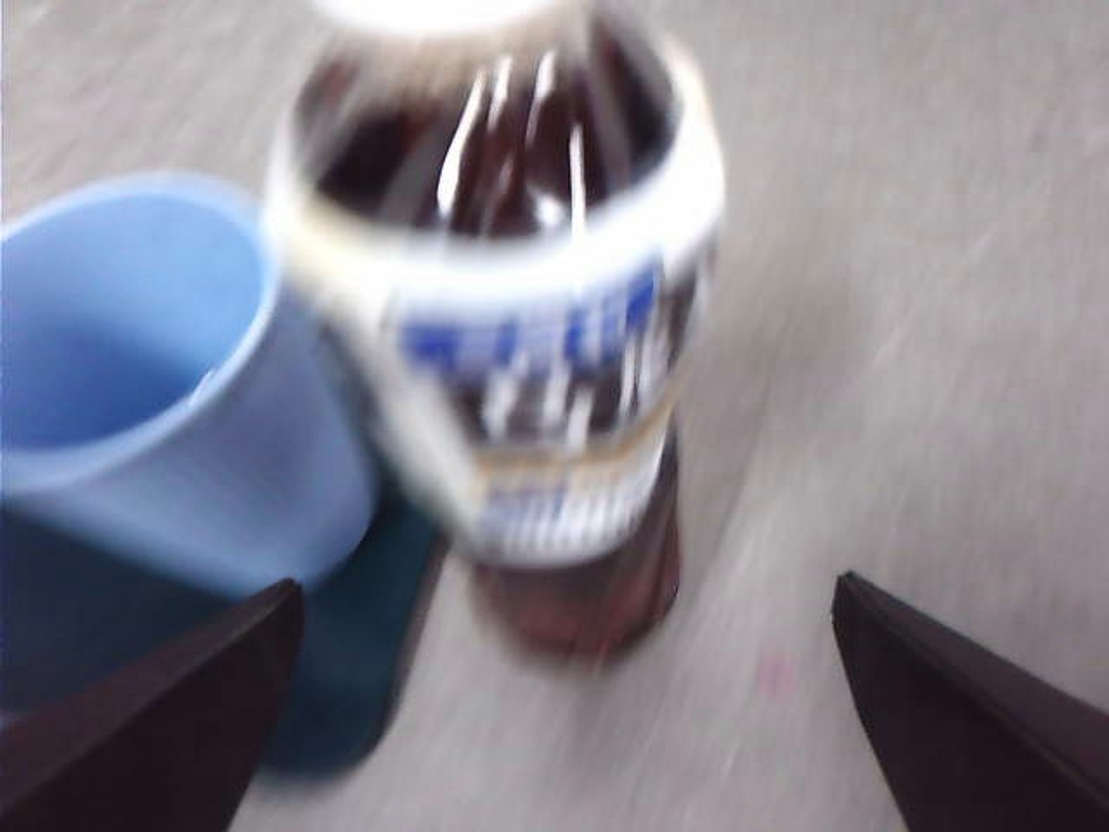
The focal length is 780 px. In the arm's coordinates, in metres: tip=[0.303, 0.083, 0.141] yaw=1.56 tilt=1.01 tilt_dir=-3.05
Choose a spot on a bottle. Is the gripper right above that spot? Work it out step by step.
Bottle: pixel (494, 191)
Spot straight below the gripper: (631, 768)
Offset right in the picture ≈ 0.000 m
Offset up in the picture ≈ 0.020 m
Picture right, in the arm's axes = (cos(yaw), sin(yaw)) = (cos(1.56), sin(1.56)) = (0.011, 1.000)
Picture up, in the arm's axes = (-sin(yaw), cos(yaw)) = (-1.000, 0.011)
Move = offset right × picture right + offset up × picture up = 0.000 × (0.011, 1.000) + 0.020 × (-1.000, 0.011) = (-0.020, 0.000) m
Target = tip + move = (0.303, 0.083) + (-0.020, 0.000) = (0.283, 0.083) m
Distance to move = √((-0.020)² + 0.000²) = 0.02000 m
Lined up (within 0.02 m)? 0.02000 ≥ 0.02, so no
